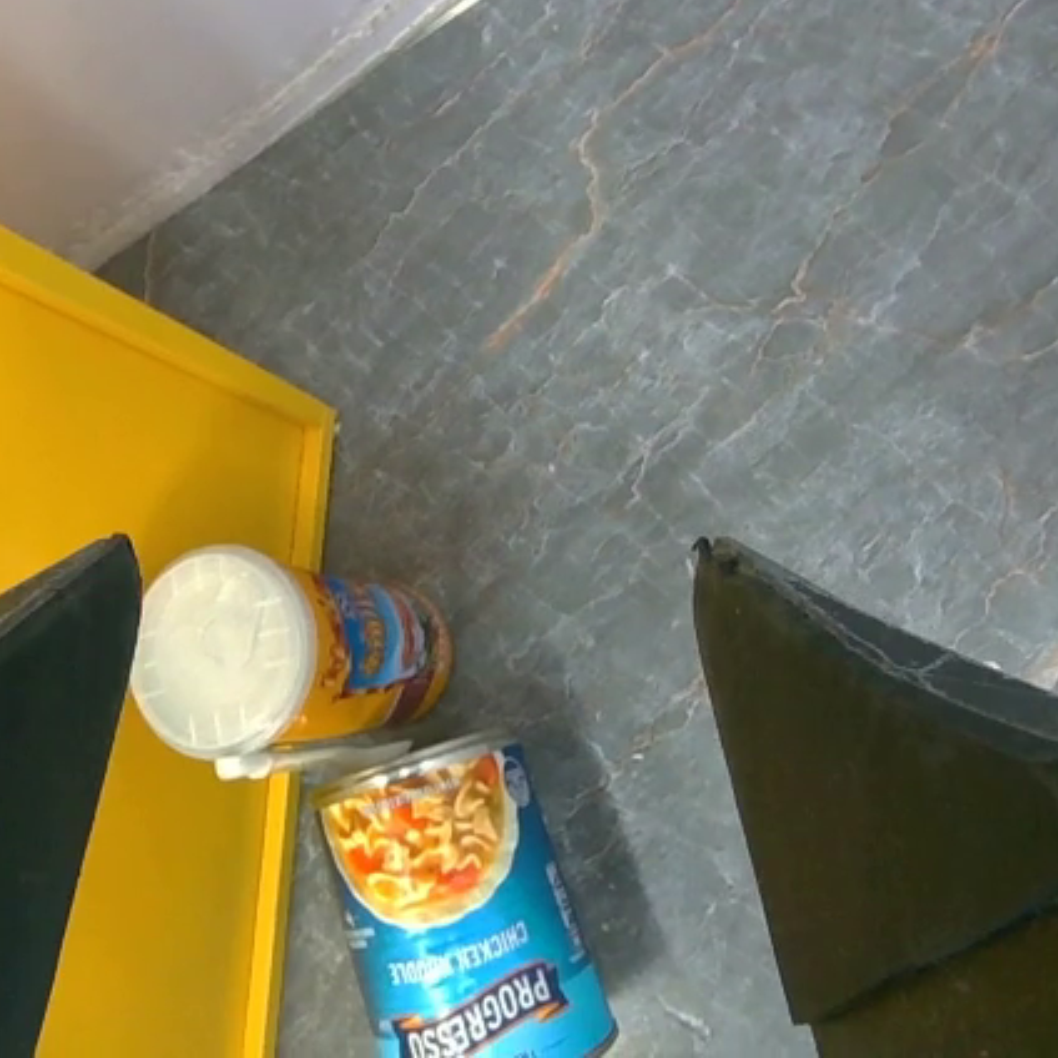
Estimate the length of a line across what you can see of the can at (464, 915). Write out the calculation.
Real size ≈ 7.8 cm
Edge pixels: (350, 951), (564, 885)
Size in pixels = √((564 − 350)² + (951 − 885)²) = 224 px
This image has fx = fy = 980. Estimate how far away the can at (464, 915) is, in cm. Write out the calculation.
Depth = focal length × real size ÷ size in pixels = 980 × 7.8 ÷ 224 = 34.1 cm
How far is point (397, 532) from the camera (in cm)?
44.5
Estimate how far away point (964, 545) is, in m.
0.36
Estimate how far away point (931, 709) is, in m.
0.09
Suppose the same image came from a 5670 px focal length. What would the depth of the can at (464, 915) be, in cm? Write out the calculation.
Depth = focal length × real size ÷ size in pixels = 5670 × 7.8 ÷ 224 = 197.4 cm
